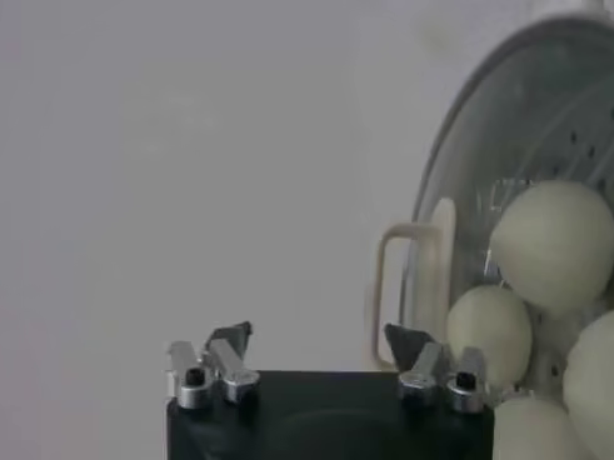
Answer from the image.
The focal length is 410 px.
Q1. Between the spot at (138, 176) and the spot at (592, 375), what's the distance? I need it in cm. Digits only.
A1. 54.5

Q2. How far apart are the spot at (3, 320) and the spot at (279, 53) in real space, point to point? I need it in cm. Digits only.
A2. 52.8

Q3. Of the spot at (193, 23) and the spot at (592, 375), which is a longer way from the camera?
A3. spot at (193, 23)

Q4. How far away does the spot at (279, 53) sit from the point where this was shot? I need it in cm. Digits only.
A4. 57.8

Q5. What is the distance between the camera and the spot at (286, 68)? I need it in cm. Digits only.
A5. 57.6

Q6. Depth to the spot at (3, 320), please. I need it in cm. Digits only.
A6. 55.0

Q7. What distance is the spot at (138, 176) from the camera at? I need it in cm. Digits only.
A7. 56.6

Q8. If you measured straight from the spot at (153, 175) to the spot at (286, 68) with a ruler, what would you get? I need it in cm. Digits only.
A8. 23.9

